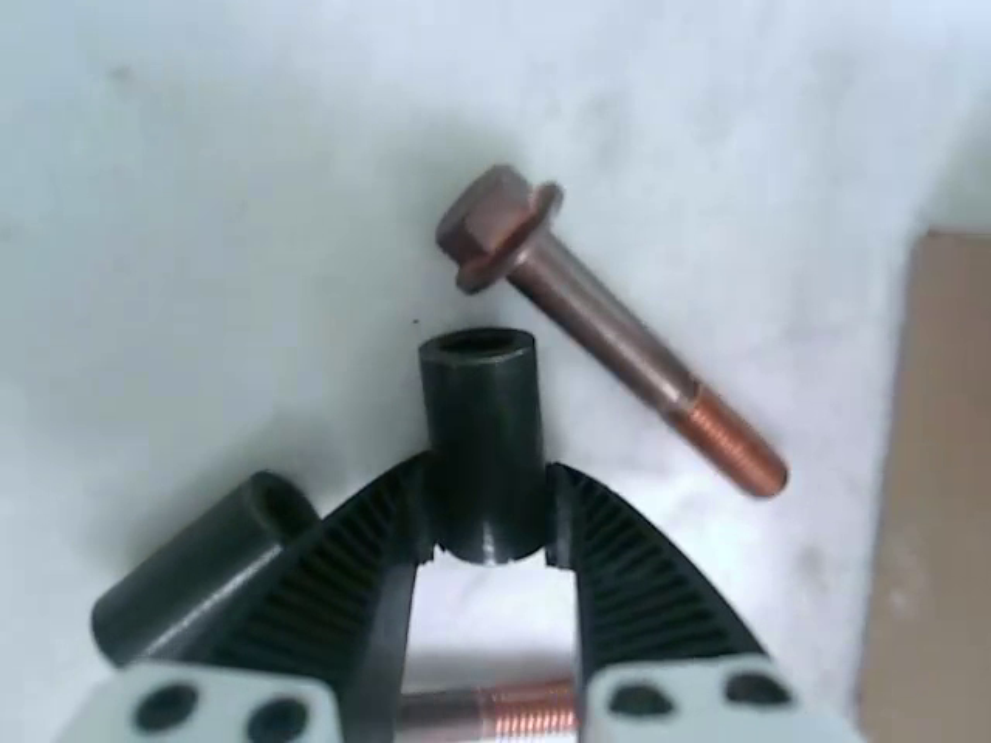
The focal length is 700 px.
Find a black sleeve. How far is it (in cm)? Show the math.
Position in the image: (482, 441)
Opposite edges: (477, 329), (493, 563)
Size in the image = √((493 − 477)² + (563 − 329)²) = 235 px
True size ≈ 3.8 cm
Depth = focal length × true size ÷ size in the image = 700 × 3.8 ÷ 235 = 11.3 cm
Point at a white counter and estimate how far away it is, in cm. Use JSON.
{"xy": [188, 232], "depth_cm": 10.5}
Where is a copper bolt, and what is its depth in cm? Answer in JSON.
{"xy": [612, 349], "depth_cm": 11.5}
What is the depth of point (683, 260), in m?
0.118
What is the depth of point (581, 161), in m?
0.111
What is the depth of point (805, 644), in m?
0.145
